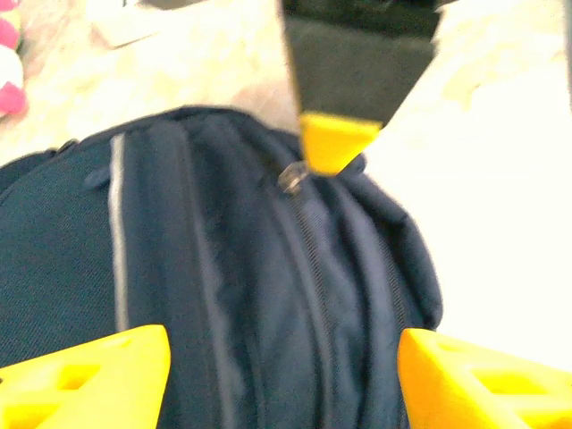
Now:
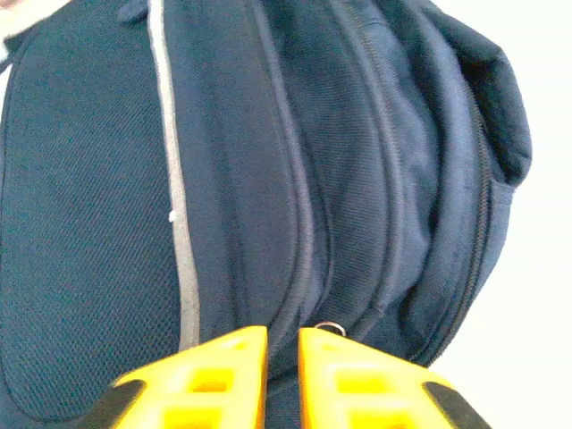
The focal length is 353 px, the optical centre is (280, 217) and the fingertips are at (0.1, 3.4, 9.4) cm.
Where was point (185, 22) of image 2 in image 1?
[140, 197]
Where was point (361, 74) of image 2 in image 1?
[292, 260]
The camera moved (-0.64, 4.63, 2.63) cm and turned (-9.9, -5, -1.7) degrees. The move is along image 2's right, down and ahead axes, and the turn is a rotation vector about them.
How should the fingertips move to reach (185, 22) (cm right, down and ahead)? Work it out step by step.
Match in image 1: (140, 197)
Lens distortion: small
With the camera's turn undone = (140, 197) rotated by (9.9, 5, 1.7) degrees = (173, 132)
Disparity in y = 132 − 22 = 110 px
Pixels from centre = 132 − 217 = -85 px
Depth = (focal length × move down − pixels from centre × move ahead) / disparity = (353 × 4.63 − (-85) × 2.63) / 110 = (1634.39 − (-223.55)) / 110 = 1857.94 / 110 = 16.9 cm
Right of the camera = (x − centre x) × depth / focal length = (185 − 280) × 16.9 / 353 = -4.5 cm
Down from the camera = (y − centre y) × depth / focal length = (22 − 217) × 16.9 / 353 = -9.3 cm
Offset = (right, down, depth) − fingertips = (-4.5, -9.3, 16.9) − (0.1, 3.4, 9.4) = (-4.6, -12.7, 7.5) cm
Between the fingers? no
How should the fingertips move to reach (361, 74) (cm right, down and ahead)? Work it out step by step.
Match in image 1: (292, 260)
Lens distortion: small
With the camera's turn undone = (292, 260) rotated by (9.9, 5, 1.7) degrees = (323, 200)
Disparity in y = 200 − 74 = 126 px
Pixels from centre = 200 − 217 = -17 px
Depth = (focal length × move down − pixels from centre × move ahead) / disparity = (353 × 4.63 − (-17) × 2.63) / 126 = (1634.39 − (-44.71)) / 126 = 1679.1 / 126 = 13.3 cm
Right of the camera = (x − centre x) × depth / focal length = (361 − 280) × 13.3 / 353 = 3.1 cm
Down from the camera = (y − centre y) × depth / focal length = (74 − 217) × 13.3 / 353 = -5.4 cm
Offset = (right, down, depth) − fingertips = (3.1, -5.4, 13.3) − (0.1, 3.4, 9.4) = (3.0, -8.8, 3.9) cm
Between the fingers? no
